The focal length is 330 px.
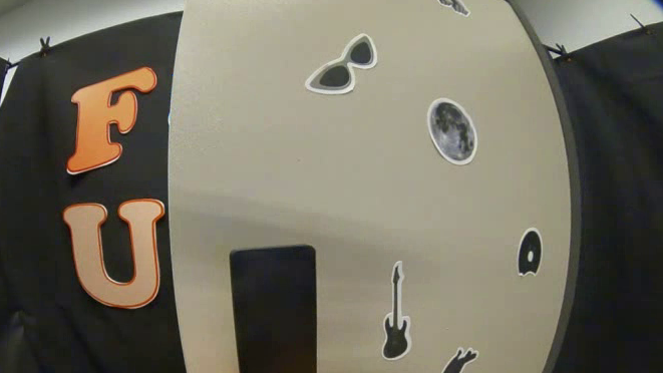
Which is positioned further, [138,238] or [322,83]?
[138,238]

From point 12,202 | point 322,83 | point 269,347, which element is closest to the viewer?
point 269,347

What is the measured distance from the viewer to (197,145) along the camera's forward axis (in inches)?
4.95

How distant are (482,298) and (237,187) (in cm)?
15.6

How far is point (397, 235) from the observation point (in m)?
0.152

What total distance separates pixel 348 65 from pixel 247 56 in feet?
0.159

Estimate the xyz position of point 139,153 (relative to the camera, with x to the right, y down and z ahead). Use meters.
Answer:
(-0.401, -0.096, 0.600)

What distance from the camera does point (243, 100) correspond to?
13.4cm

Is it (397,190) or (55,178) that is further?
(55,178)

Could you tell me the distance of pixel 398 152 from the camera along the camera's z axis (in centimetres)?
15.6

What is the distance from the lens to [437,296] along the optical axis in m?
0.158

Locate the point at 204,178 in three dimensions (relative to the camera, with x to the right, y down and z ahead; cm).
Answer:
(-5.2, -0.5, 12.5)

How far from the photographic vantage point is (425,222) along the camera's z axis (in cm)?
15.8

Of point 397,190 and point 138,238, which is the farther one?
point 138,238

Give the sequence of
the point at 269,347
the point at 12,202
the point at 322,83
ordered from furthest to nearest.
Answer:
the point at 12,202
the point at 322,83
the point at 269,347

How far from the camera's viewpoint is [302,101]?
0.466 feet

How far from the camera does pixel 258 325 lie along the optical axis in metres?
0.103

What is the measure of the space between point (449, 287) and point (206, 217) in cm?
13.2

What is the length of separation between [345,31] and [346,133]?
6.7cm

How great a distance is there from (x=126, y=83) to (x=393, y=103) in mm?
689

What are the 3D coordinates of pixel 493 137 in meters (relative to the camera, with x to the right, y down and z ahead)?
(0.100, -0.038, 0.179)

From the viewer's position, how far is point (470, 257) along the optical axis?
0.167 m

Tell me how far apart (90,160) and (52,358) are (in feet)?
1.896
